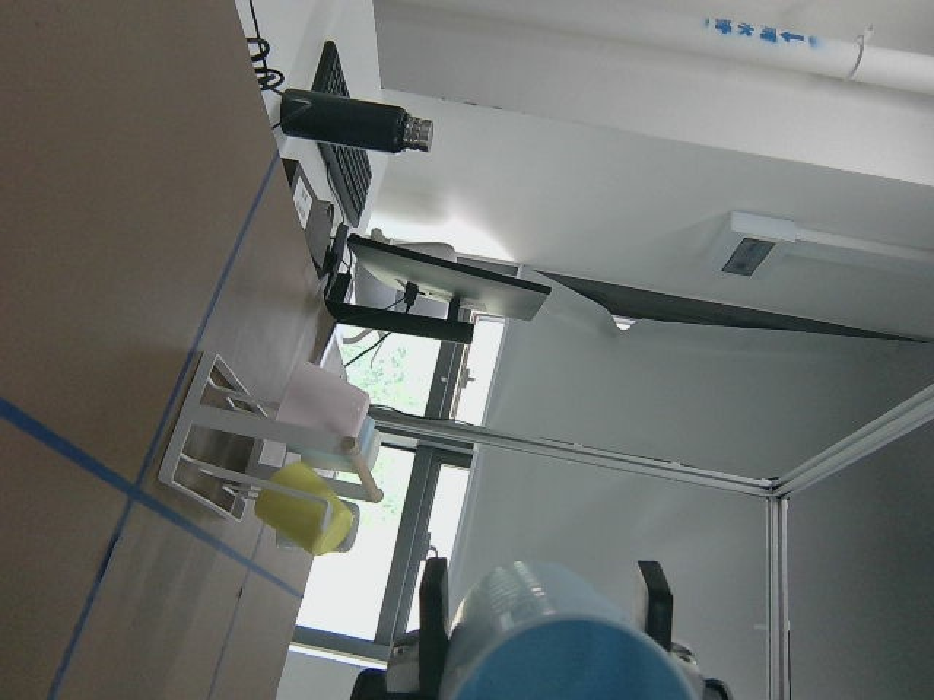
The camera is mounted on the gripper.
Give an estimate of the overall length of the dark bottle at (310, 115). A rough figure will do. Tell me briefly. Approximately 0.23 metres.
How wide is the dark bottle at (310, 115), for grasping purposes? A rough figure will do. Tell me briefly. I'd say 0.07 metres.
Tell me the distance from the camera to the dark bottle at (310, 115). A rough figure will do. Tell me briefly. Around 1.01 metres.
